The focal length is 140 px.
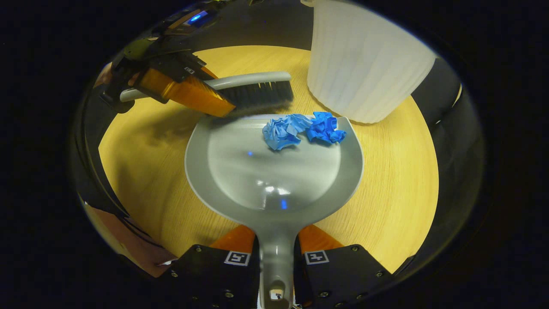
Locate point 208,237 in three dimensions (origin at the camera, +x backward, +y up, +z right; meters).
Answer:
(-0.161, -0.140, -0.105)

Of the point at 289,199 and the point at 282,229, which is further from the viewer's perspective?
the point at 289,199

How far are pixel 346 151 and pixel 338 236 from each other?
0.459ft

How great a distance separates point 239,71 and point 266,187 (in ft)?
1.180

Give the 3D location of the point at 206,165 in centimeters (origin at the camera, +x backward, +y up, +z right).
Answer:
(-16.5, -1.1, -9.0)

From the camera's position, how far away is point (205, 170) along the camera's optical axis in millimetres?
158

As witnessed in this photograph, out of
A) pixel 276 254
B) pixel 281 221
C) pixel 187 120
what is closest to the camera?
pixel 276 254

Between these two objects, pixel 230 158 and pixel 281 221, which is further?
pixel 230 158

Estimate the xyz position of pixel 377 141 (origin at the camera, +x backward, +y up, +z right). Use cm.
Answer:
(-21.2, 3.6, 19.7)

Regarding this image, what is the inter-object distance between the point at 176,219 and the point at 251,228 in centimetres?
16.7

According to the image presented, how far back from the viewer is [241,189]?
0.529ft

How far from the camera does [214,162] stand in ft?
0.566

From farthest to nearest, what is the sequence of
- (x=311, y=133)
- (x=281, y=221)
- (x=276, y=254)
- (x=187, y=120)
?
(x=187, y=120)
(x=311, y=133)
(x=281, y=221)
(x=276, y=254)

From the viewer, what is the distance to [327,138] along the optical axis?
17.2 centimetres

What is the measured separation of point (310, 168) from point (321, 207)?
0.194 ft

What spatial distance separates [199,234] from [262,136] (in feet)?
0.671

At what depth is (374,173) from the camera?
0.191m

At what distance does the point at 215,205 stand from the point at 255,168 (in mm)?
73

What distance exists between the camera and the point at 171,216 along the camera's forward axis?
169 mm

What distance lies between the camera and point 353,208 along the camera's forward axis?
17.2 centimetres

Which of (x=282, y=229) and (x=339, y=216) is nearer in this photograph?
(x=282, y=229)

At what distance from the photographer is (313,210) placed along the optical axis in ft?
0.452

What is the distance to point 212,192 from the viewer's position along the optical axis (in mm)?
141
